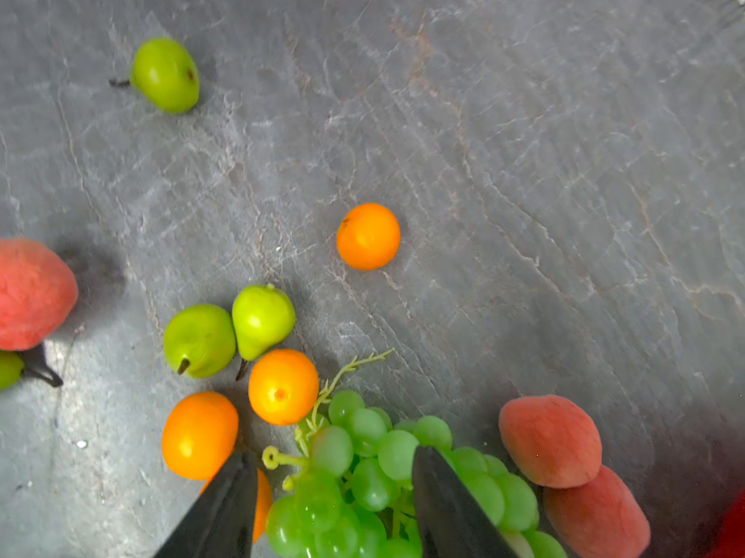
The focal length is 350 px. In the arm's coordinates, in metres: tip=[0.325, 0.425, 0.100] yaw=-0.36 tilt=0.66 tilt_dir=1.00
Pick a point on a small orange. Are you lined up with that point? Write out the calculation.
Small orange: pixel (282, 390)
Where the gripper would land if it went straight down: (305, 414)
Error right in the image ≈ -0.011 m
Error up in the image ≈ 0.010 m
Image right, in the arm's axes = (cos(yaw), sin(yaw)) = (cos(-0.36), sin(-0.36)) = (0.936, -0.352)
Image up, in the arm's axes = (-sin(yaw), cos(yaw)) = (0.352, 0.936)
Move = error right · image right + error up · image up = -0.011 · (0.936, -0.352) + 0.010 · (0.352, 0.936) = (-0.007, 0.013) m
Target = tip + move = (0.325, 0.425) + (-0.007, 0.013) = (0.318, 0.438) m
Distance to move = √((-0.007)² + 0.013²) = 0.015 m
Lined up (within 0.02 m)? 0.015 < 0.02, so yes
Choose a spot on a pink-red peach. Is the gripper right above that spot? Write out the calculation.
Pink-red peach: pixel (550, 435)
Where the gripper would land if it went straight down: (305, 414)
Error right in the image ≈ 0.116 m
Error up in the image ≈ -0.012 m
Image right, in the arm's axes = (cos(yaw), sin(yaw)) = (cos(-0.36), sin(-0.36)) = (0.936, -0.352)
Image up, in the arm's axes = (-sin(yaw), cos(yaw)) = (0.352, 0.936)
Move = error right · image right + error up · image up = 0.116 · (0.936, -0.352) + (-0.012) · (0.352, 0.936) = (0.104, -0.052) m
Target = tip + move = (0.325, 0.425) + (0.104, -0.052) = (0.429, 0.373) m
Distance to move = √(0.104² + (-0.052)²) = 0.116 m
Lined up (within 0.02 m)? 0.116 ≥ 0.02, so no
